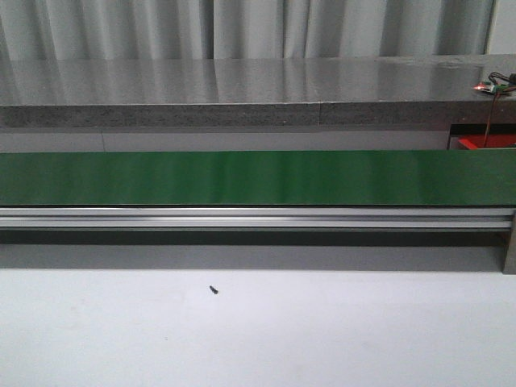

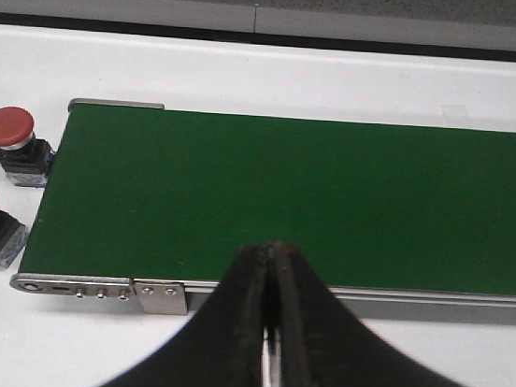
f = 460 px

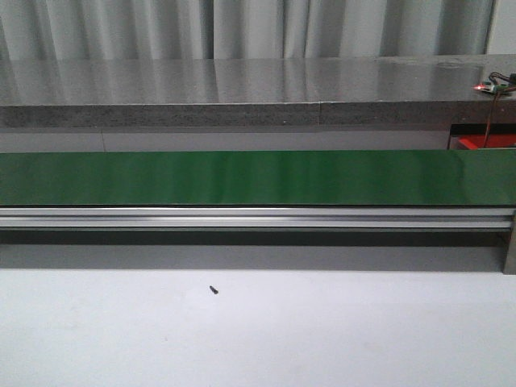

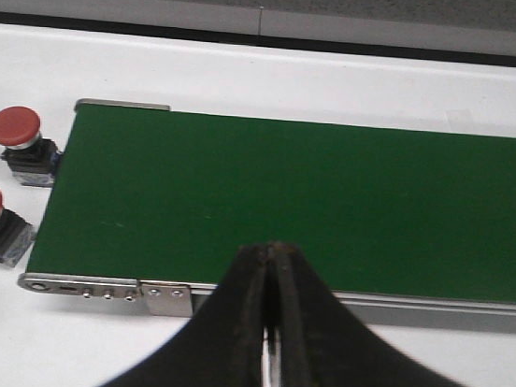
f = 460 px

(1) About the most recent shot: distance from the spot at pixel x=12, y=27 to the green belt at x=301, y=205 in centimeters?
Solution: 39.8 centimetres
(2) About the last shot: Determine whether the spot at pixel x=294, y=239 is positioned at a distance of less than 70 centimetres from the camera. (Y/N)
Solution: Y
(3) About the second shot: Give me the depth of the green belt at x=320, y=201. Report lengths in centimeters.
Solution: Its depth is about 35.6 centimetres.
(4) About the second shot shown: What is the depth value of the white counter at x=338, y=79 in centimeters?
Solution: It's about 51.5 centimetres away.
